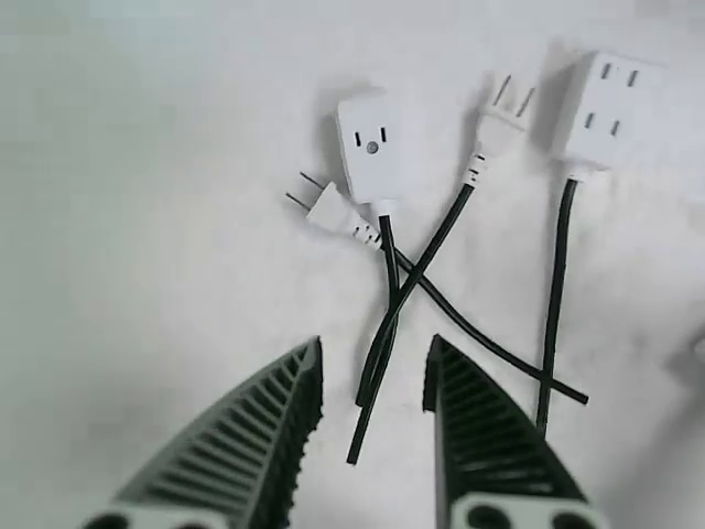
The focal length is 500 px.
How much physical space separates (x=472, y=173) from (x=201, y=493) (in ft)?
0.61

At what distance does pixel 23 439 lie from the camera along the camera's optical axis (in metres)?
0.27

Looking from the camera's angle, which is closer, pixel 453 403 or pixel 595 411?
pixel 453 403

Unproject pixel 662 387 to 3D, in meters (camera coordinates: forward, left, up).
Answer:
(0.252, -0.161, -0.064)

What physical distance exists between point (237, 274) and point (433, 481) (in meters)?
0.15

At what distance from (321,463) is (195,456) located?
0.19 metres

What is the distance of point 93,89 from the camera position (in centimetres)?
22.6

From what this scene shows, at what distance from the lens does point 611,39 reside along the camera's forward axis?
0.21 m

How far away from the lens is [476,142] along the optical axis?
226mm

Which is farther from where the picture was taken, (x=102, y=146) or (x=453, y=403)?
(x=102, y=146)

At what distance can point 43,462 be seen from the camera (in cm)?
27.3

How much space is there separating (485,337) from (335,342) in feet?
0.24

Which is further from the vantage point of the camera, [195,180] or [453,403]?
[195,180]

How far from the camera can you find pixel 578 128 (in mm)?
221

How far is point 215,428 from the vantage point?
0.313ft

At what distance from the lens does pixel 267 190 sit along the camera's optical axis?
9.18 inches

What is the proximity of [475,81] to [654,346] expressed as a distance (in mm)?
156

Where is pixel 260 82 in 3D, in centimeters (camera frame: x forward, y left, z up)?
(22.3, 3.7, 7.9)

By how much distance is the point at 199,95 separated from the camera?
22.5 cm

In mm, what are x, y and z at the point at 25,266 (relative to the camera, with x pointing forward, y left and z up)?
(244, 154, -3)

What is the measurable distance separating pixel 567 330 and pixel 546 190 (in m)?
0.07
